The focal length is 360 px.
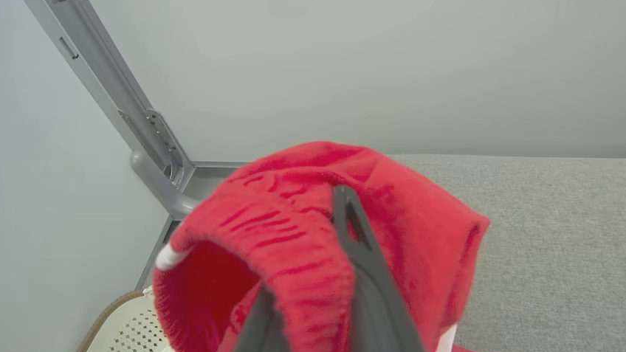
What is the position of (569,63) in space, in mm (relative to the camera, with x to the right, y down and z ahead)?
(372, -164, 517)

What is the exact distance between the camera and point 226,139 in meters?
0.77

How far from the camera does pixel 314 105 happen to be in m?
0.66

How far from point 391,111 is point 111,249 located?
0.54 m

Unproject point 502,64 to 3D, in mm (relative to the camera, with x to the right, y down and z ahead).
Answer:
(283, -167, 538)

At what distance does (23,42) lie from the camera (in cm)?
44.2

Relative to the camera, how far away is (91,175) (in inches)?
22.03

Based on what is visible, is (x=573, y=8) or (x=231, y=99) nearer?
(x=573, y=8)

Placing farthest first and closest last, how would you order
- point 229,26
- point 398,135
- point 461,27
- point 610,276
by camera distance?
point 398,135 → point 229,26 → point 461,27 → point 610,276

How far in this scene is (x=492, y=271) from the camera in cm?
29.6

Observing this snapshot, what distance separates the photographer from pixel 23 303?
452 mm

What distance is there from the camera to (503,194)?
35.2 cm

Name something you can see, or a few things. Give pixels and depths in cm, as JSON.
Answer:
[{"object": "pale wall", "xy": [356, 35], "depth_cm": 54.9}]

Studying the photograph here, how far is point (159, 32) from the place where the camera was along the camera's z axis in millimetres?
608

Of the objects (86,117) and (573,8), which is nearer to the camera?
(573,8)

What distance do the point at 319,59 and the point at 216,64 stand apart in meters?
0.18

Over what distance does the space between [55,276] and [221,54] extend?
1.395 ft

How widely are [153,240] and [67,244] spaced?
198mm
